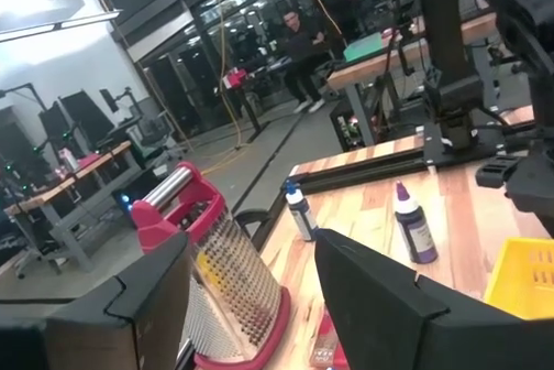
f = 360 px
### An arrow in the image starts at the small purple bottle @ (414, 224) and ends at the grater. Ignoring vertical movement, which way does it point, right or left?
left

### Suppose the robot picks up the small purple bottle @ (414, 224), then the grater. Which way does its hand move between the picks, left or right?
left

